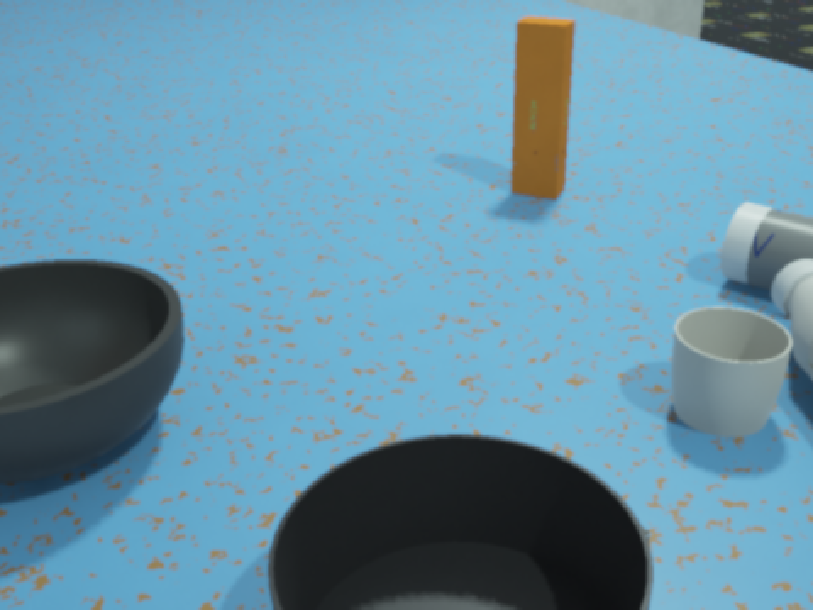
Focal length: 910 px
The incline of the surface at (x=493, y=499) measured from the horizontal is 87 deg.
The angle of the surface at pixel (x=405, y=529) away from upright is 3 deg.
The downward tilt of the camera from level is 28 deg.
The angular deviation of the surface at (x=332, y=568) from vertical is 3 deg.
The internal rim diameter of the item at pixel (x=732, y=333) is 2 inches.
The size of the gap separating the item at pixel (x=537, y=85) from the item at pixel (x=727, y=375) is 9 inches.
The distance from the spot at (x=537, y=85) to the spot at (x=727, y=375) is 12 inches.
